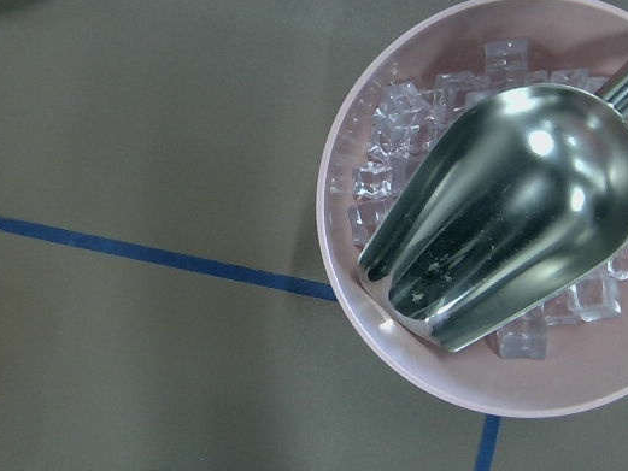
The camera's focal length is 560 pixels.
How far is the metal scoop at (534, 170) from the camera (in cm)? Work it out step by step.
Physical size ~ 9.6 cm
Edge pixels: (487, 96), (596, 266)
Size in pixels = sqrt((596 - 487)**2 + (266 - 96)**2) = 202 px
Depth = focal length * physical size / size in pixels = 560 * 9.6 / 202 = 26.6 cm
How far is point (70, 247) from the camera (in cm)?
36.1
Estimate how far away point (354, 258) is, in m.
0.310
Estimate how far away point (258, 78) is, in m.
0.356
